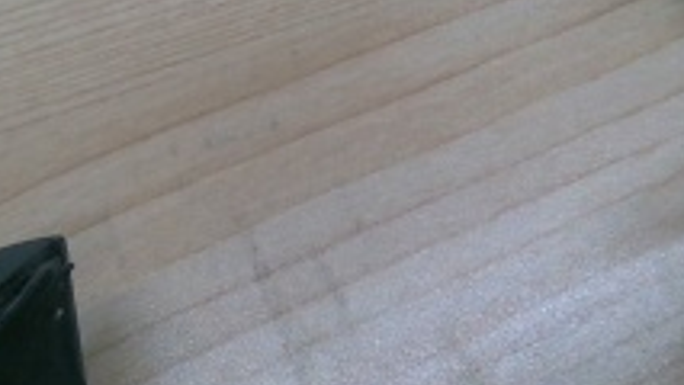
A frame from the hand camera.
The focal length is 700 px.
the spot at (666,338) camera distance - 10 cm
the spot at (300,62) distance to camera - 12 cm
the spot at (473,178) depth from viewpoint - 11 cm
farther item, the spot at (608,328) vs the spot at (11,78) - the spot at (11,78)
